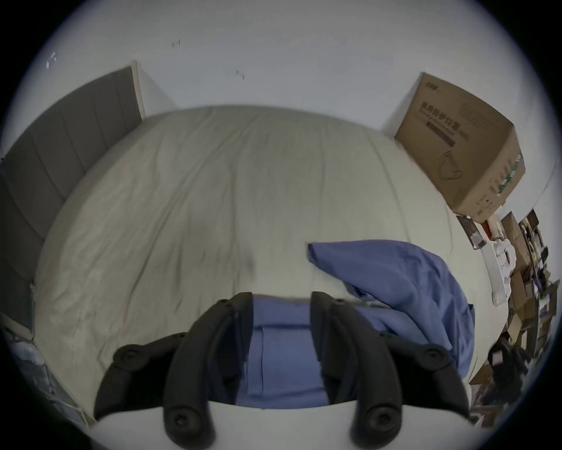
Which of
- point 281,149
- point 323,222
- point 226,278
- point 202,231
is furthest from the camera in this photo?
point 281,149

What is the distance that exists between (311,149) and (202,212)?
13.79 inches

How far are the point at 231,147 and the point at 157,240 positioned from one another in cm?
30.3

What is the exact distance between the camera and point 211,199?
0.292 meters

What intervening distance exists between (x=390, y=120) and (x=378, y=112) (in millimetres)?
102

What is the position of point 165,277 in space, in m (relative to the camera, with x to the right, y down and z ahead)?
(-0.170, 0.075, 0.198)

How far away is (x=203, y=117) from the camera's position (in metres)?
0.547

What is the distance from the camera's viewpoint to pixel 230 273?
219 mm

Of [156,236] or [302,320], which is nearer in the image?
[302,320]

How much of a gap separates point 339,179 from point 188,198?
13.33 inches

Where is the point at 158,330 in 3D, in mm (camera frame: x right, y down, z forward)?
(-165, 140, 154)

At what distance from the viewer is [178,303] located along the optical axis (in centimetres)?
18.3

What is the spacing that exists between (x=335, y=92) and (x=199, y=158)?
73.7 centimetres

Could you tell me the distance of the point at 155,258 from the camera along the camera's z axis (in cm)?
21.1

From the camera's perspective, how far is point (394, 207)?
35.5cm

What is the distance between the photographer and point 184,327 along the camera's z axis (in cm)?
16.6

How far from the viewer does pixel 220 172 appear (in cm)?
34.0

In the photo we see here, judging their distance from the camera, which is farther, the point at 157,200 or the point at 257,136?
the point at 257,136

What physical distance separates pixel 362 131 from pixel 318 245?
0.735 meters

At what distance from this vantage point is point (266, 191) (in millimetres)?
321

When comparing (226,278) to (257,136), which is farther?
(257,136)

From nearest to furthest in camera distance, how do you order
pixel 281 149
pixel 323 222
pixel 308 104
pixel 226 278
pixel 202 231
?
pixel 226 278
pixel 202 231
pixel 323 222
pixel 281 149
pixel 308 104

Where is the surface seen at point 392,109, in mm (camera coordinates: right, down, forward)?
(631, -660, 652)
